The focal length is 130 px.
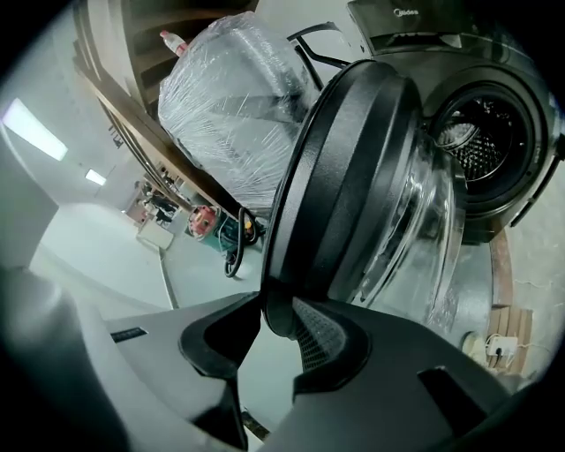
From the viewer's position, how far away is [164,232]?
2.429 metres

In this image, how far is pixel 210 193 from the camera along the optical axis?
1087 millimetres

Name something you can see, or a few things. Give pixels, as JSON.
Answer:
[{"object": "round door", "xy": [353, 176]}]

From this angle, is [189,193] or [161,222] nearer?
[189,193]

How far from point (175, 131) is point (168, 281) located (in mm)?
2000

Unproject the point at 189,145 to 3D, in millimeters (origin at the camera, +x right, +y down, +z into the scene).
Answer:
(-465, -415, 540)

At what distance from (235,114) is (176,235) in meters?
3.016

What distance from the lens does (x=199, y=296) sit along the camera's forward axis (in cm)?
110.8

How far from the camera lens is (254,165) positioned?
21.11 inches

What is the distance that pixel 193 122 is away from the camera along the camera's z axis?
1.337 feet

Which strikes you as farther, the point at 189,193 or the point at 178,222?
the point at 178,222

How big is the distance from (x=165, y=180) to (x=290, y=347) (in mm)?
2791

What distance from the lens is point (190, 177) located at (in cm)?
93.1

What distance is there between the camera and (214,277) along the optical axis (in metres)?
1.136

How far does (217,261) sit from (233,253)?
0.988 ft

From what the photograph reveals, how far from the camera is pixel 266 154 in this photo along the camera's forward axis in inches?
18.91

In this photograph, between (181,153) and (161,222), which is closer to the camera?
(181,153)

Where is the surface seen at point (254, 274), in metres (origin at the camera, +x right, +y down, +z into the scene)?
(-0.185, 0.348, 0.917)
